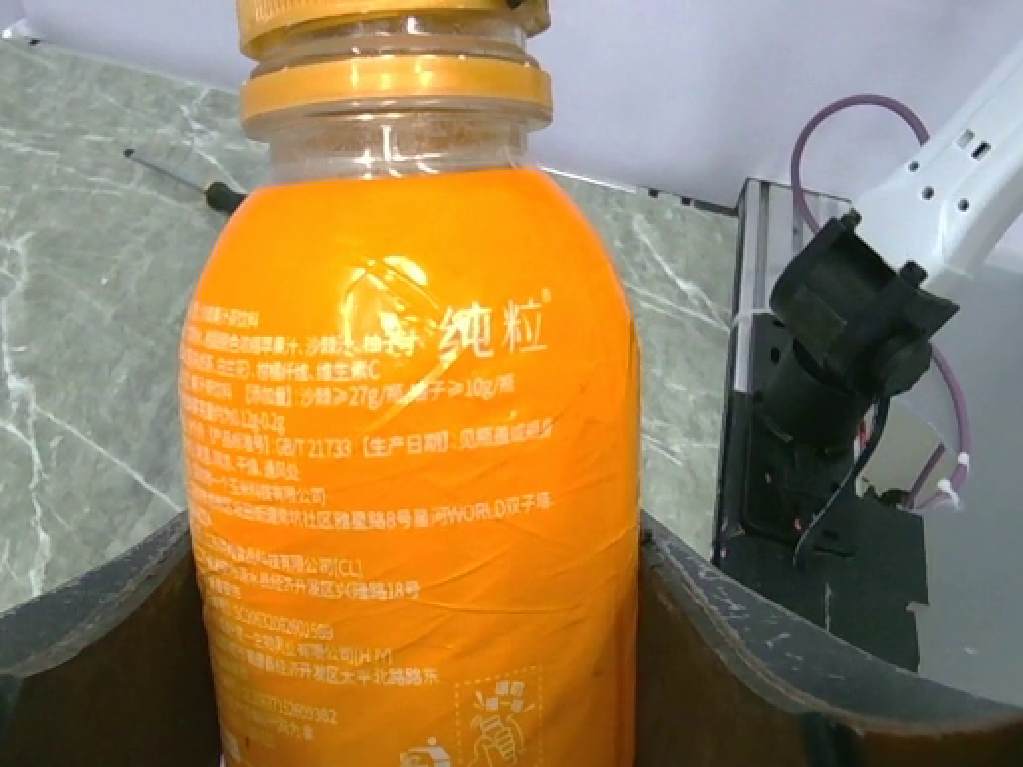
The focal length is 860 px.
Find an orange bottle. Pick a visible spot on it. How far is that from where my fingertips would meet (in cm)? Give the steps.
Where the fingertips would meet: at (438, 518), depth ≈ 14.9 cm
Orange bottle: at (409, 472), depth ≈ 9.3 cm
Forward = object depth − fingertip depth = 9.3 − 14.9 = -5.6 cm
Right of the fingertips ≈ -0.1 cm
Down from the fingertips ≈ -1.2 cm
Distance = √(forward² + right² + down²) = √((-5.6)² + (-0.1)² + (-1.2)²) = 5.7 cm
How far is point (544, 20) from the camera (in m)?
0.105
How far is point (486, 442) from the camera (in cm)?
9.4
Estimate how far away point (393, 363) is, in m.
0.091
